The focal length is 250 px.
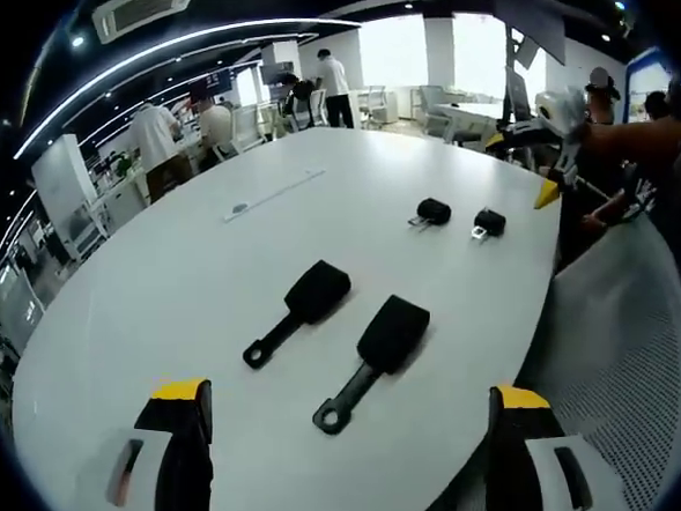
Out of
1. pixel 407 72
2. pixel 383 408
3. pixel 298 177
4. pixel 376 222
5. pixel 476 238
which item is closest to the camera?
pixel 383 408

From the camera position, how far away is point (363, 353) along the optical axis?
232 mm

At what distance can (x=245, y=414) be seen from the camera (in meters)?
0.207

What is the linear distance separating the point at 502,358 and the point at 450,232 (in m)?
0.236

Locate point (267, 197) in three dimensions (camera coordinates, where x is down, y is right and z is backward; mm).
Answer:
(-150, -186, -593)

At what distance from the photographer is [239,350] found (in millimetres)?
271

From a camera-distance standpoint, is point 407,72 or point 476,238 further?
point 407,72

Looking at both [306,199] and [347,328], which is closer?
[347,328]

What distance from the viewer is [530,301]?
25.8cm

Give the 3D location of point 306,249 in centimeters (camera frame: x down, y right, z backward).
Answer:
(-1.1, -5.6, -40.6)

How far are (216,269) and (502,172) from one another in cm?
76.7

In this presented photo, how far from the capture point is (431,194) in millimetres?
495

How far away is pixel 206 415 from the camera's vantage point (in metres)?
0.072

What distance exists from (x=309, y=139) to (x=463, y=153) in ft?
2.242

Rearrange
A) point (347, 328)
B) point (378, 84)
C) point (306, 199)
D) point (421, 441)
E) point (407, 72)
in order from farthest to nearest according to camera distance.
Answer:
point (378, 84)
point (407, 72)
point (306, 199)
point (347, 328)
point (421, 441)

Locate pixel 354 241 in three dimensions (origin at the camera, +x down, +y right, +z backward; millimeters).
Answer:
(-24, 23, -403)

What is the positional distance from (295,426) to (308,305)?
0.459ft

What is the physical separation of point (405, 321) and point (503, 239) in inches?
10.49

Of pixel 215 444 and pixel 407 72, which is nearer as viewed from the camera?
pixel 215 444

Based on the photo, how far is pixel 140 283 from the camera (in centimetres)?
40.8

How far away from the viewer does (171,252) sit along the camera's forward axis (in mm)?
475

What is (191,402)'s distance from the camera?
0.223ft

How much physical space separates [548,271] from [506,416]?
358 mm
